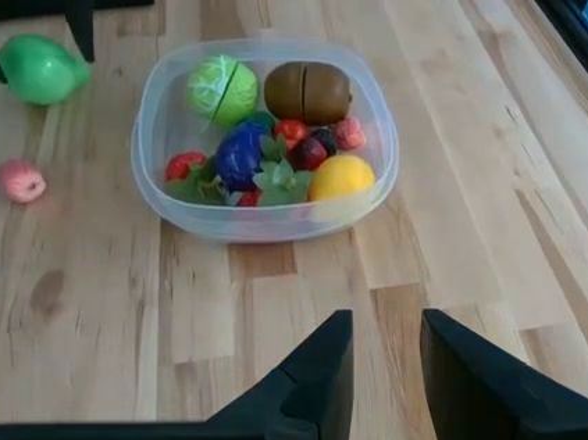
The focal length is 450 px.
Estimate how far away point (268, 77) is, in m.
0.338
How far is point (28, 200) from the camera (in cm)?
30.6
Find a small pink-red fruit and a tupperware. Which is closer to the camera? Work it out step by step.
Small pink-red fruit: at (20, 182), depth ≈ 29.6 cm
Tupperware: at (262, 224), depth ≈ 26.1 cm
Depths: 26.1 < 29.6
Closer: tupperware
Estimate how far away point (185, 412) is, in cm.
24.6
